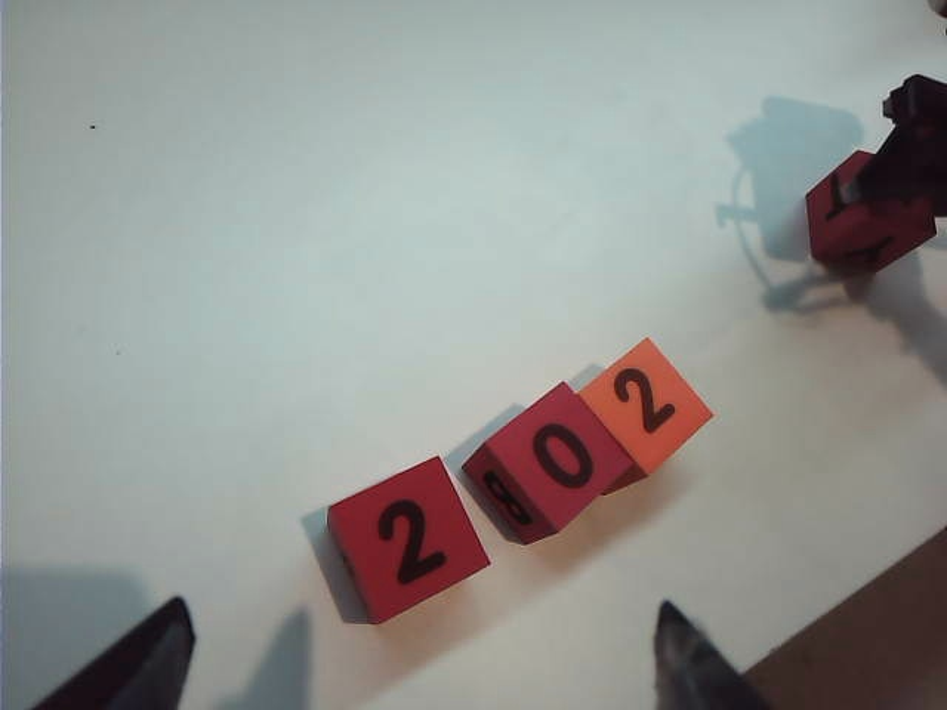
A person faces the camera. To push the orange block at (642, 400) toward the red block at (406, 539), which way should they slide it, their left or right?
right

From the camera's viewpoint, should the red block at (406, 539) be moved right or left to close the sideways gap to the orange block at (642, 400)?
right

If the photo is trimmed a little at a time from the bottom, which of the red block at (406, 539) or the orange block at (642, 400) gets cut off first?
the red block

